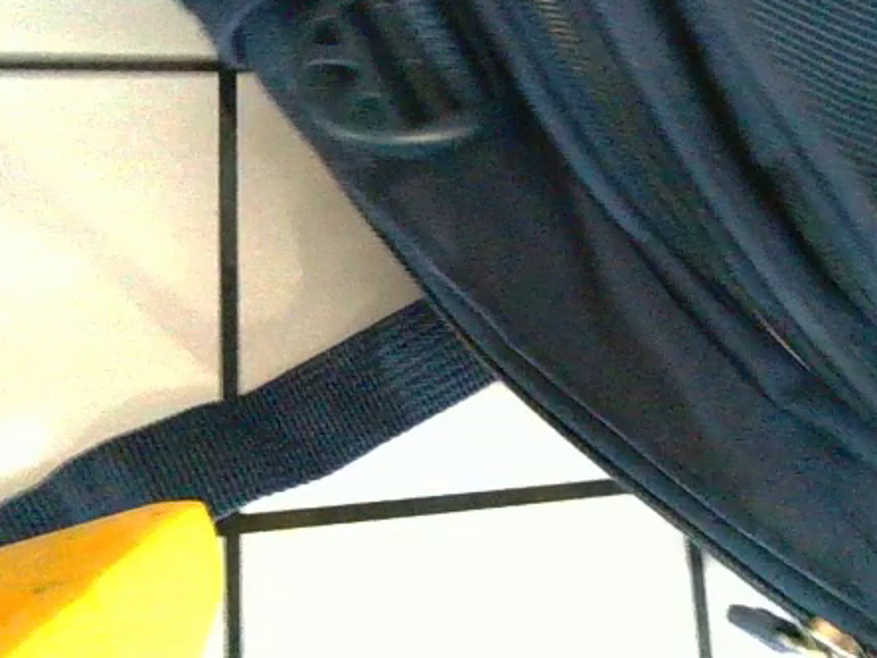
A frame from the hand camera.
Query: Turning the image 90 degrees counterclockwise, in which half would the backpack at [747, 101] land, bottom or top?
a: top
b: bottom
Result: a
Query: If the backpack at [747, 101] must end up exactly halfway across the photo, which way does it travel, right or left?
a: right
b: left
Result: b
